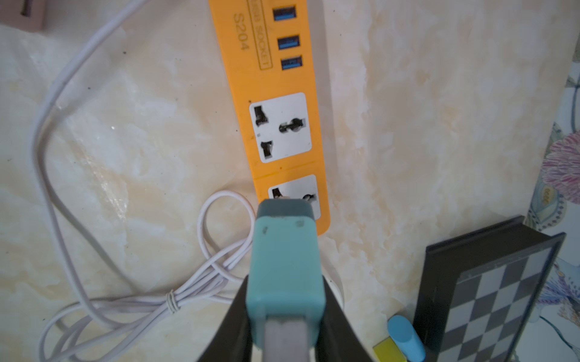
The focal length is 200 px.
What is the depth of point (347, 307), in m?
0.24
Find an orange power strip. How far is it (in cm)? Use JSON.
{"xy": [262, 30], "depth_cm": 10.5}
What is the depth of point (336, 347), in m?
0.06
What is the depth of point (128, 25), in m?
0.11
